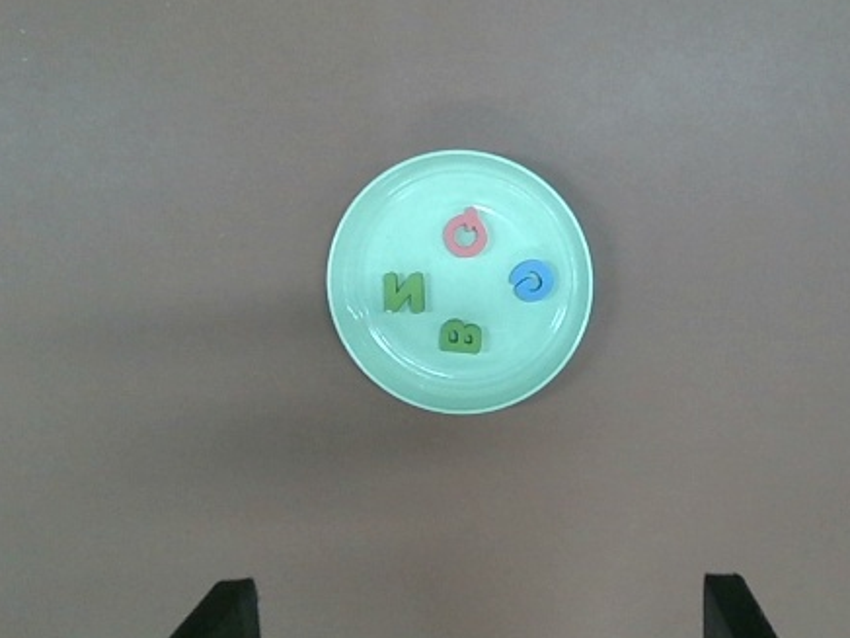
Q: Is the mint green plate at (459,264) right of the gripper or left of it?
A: Left.
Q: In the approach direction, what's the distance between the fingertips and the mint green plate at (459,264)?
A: 16.7 in.
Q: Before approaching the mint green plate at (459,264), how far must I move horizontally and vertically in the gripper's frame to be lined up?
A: Left by 1.6 in, up by 2.0 in.
